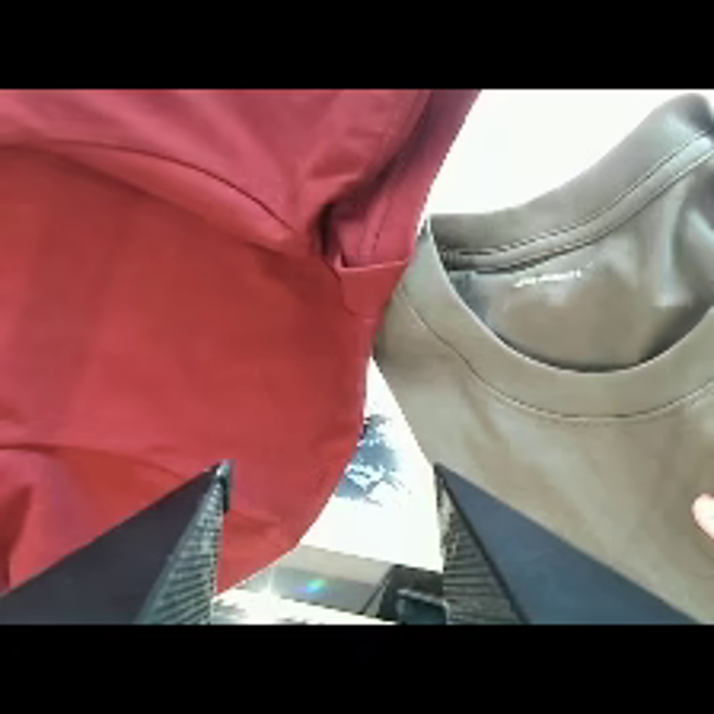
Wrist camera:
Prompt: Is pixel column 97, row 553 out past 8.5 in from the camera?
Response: No.

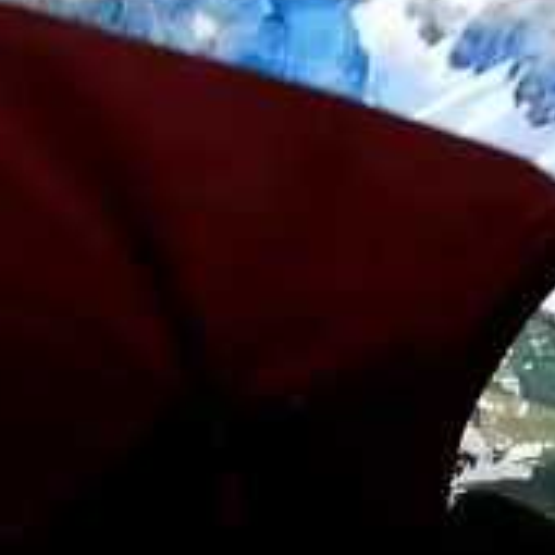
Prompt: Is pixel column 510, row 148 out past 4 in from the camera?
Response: Yes.

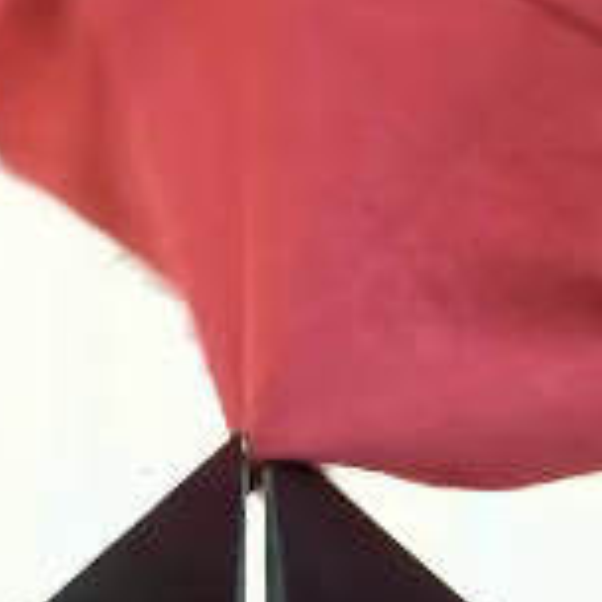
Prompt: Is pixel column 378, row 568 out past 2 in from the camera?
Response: Yes.

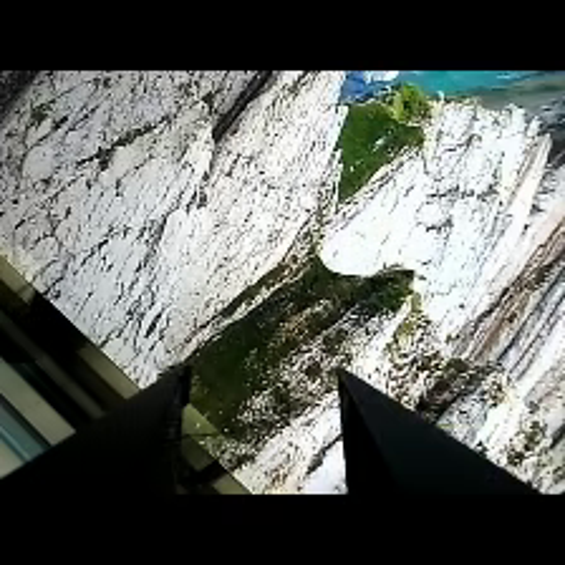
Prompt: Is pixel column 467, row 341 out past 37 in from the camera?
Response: No.

